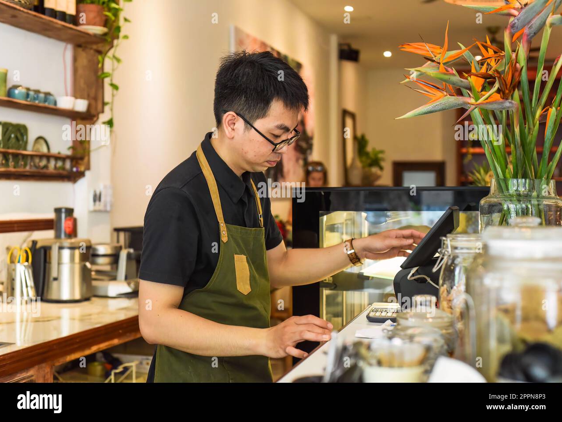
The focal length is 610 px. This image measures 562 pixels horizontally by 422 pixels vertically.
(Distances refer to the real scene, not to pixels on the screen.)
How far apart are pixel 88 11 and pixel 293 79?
76.9 inches

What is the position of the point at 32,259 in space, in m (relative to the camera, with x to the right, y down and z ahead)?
(-1.15, 0.22, 2.84)

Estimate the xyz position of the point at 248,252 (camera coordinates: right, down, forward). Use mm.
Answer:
(-89, 116, 1688)

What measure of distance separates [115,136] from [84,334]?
1.55 metres

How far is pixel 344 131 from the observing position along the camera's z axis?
8.06 meters

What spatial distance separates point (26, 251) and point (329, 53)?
5738 mm

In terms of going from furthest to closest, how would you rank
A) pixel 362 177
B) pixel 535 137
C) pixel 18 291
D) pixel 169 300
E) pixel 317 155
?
1. pixel 362 177
2. pixel 317 155
3. pixel 18 291
4. pixel 169 300
5. pixel 535 137

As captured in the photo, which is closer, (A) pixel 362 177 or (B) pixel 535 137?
(B) pixel 535 137

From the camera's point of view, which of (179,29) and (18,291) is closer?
(18,291)

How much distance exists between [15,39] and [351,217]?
76.2 inches

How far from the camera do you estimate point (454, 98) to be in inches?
41.4

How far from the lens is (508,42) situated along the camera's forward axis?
111 cm

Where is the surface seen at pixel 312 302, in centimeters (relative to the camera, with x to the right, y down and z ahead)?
(10, 30, 200)

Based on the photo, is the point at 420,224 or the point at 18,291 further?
the point at 18,291

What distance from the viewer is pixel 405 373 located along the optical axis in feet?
2.45

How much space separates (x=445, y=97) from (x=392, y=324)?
49 cm

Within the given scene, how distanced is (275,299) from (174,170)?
3465mm

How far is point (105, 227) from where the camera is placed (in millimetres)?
3462

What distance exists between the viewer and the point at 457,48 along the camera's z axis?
8.52m

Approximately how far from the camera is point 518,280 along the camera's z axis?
0.74m

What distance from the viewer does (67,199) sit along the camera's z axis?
3276 millimetres

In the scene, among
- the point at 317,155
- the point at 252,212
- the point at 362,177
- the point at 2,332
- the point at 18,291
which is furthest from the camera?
the point at 362,177

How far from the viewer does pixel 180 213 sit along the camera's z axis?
1487 millimetres
